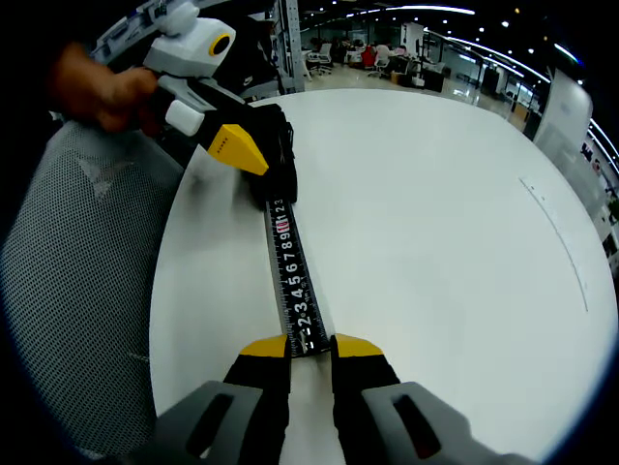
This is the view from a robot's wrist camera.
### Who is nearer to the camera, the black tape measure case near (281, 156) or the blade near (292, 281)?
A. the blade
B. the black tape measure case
A. the blade

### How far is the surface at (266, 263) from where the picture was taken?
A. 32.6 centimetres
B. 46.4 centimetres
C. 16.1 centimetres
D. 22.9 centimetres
C. 16.1 centimetres

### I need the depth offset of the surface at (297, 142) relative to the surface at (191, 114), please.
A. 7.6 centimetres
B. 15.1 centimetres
B. 15.1 centimetres

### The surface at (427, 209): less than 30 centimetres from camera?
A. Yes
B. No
A. Yes

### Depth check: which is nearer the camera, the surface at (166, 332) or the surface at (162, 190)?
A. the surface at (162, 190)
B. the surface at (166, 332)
B. the surface at (166, 332)

